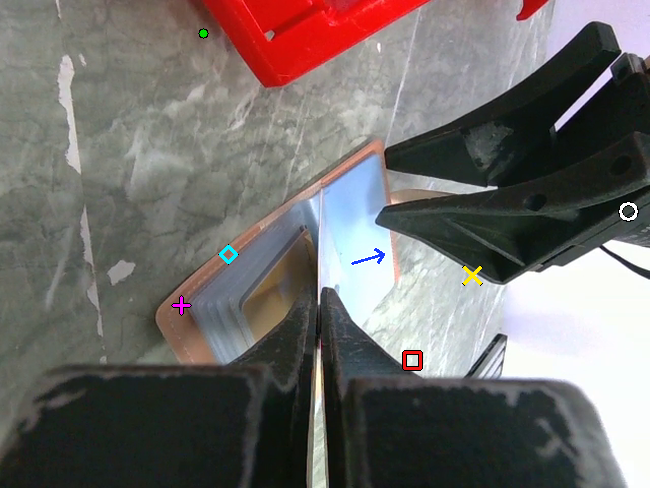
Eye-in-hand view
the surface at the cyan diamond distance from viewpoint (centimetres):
15.8
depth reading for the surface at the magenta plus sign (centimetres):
14.5
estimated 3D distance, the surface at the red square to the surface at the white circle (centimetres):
23.3
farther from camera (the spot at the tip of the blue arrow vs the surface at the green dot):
spot at the tip of the blue arrow
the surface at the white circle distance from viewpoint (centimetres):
15.6
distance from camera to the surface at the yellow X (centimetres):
45.4
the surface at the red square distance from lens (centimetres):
35.5
